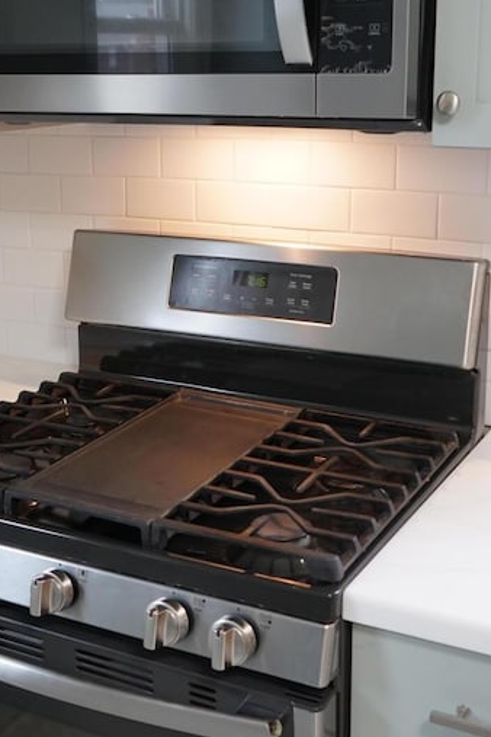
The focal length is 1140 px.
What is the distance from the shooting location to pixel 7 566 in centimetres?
154

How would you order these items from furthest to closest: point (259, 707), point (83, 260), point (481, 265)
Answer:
point (83, 260) > point (481, 265) > point (259, 707)

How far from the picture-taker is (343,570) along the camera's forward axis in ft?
4.49

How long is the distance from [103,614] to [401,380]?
2.10 ft

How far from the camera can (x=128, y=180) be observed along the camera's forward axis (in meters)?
2.10

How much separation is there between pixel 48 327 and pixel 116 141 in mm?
418

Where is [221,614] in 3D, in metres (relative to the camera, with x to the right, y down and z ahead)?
(-0.03, 0.30, 1.38)

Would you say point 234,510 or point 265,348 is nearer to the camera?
point 234,510

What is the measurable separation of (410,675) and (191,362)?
805 mm

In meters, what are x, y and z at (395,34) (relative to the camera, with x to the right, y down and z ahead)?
(0.19, -0.43, 1.46)

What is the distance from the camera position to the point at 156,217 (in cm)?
208

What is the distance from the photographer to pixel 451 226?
1.83 metres

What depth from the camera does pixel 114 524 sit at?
1.50m

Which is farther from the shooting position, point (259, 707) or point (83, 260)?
point (83, 260)

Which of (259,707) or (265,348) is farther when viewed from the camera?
(265,348)

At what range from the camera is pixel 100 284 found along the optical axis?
209cm

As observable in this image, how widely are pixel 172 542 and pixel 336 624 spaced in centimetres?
24

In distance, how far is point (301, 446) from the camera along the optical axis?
5.74ft

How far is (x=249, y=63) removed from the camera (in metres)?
1.54

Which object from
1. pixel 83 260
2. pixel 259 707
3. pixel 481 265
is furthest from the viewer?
pixel 83 260

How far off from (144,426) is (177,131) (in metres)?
0.54

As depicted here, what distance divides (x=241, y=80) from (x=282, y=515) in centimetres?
59

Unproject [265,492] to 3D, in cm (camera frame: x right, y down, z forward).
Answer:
(3, 17, 157)
